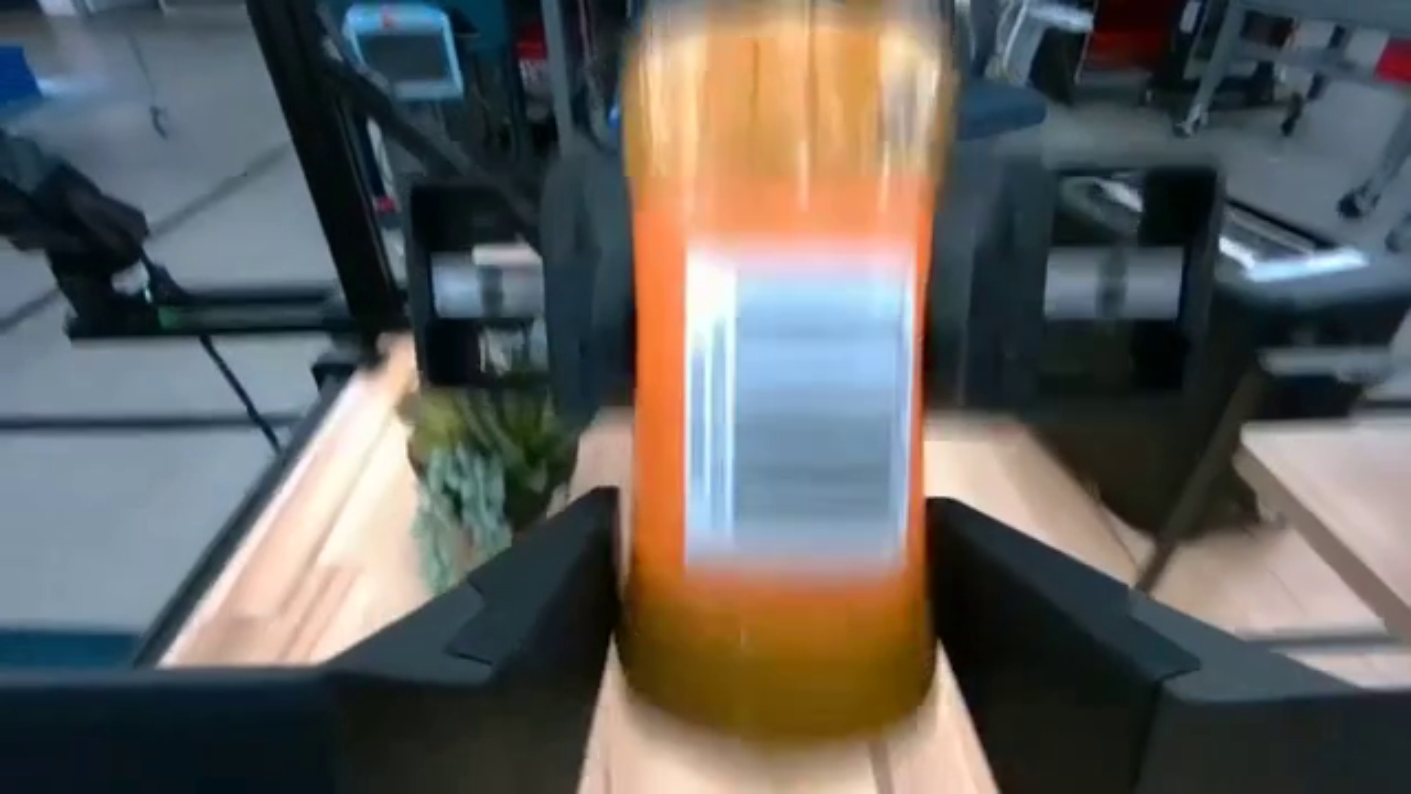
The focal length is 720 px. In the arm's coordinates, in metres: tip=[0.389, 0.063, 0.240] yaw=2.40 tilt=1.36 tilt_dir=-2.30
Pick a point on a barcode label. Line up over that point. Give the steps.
Barcode label: pixel (801, 316)
Going straight down, the gripper lands at: (777, 523)
Offset right in the image ≈ 0.003 m
Offset up in the image ≈ -0.006 m (measured parallel to the ground, though from here the point appears above the landing spot)
Image right, in the arm's axes = (cos(yaw), sin(yaw)) = (cos(2.40), sin(2.40)) = (-0.737, 0.675)
Image up, in the arm's axes = (-sin(yaw), cos(yaw)) = (-0.675, -0.737)
Move = offset right × image right + offset up × image up = 0.003 × (-0.737, 0.675) + (-0.006) × (-0.675, -0.737) = (0.002, 0.006) m
Target = tip + move = (0.389, 0.063) + (0.002, 0.006) = (0.391, 0.069) m
Distance to move = √(0.002² + 0.006²) = 0.006 m
Lined up already (within 0.02 m)? 0.006 < 0.02, so yes
